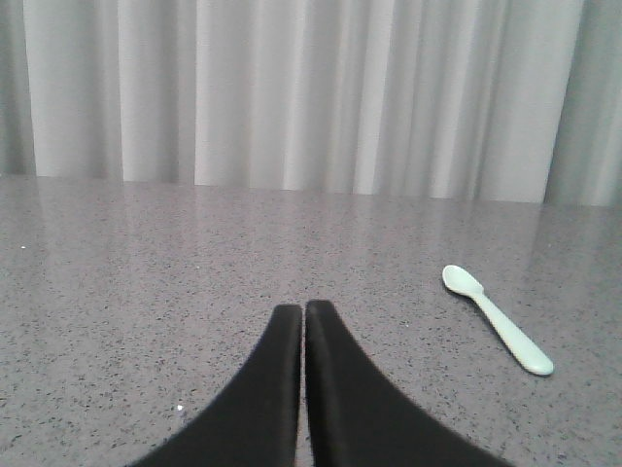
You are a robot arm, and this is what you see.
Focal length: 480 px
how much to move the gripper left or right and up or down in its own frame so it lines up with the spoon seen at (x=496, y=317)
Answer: 0.163 meters to the right, 0.154 meters down.
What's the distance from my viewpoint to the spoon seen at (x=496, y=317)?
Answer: 0.397 meters.
